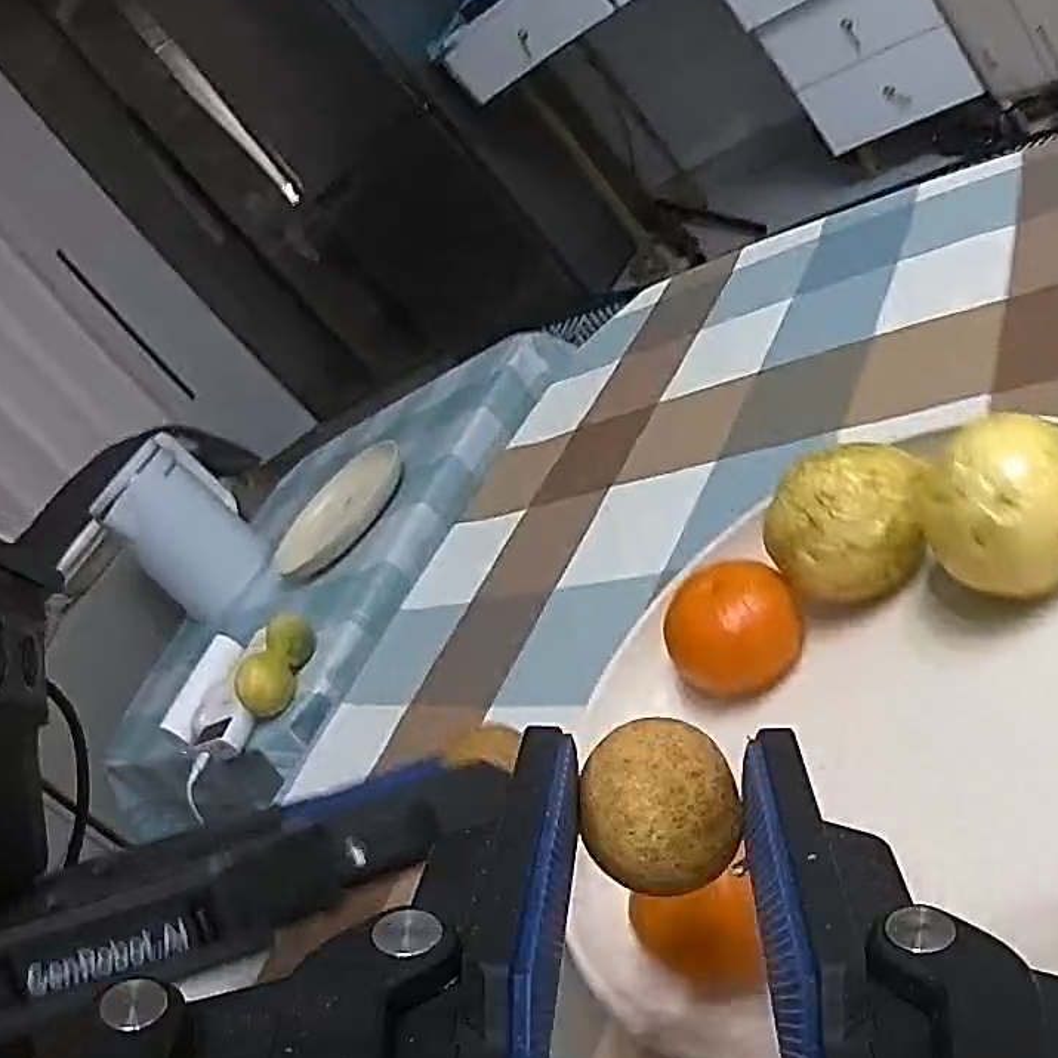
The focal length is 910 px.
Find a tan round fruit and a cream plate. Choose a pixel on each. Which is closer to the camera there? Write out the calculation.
Tan round fruit: at (657, 786), depth ≈ 11.5 cm
Cream plate: at (361, 486), depth ≈ 99.2 cm
Compare the depths: 11.5 < 99.2
Answer: tan round fruit
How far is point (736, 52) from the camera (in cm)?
200.8
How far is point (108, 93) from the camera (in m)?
2.154
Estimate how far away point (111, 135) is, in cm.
228.0
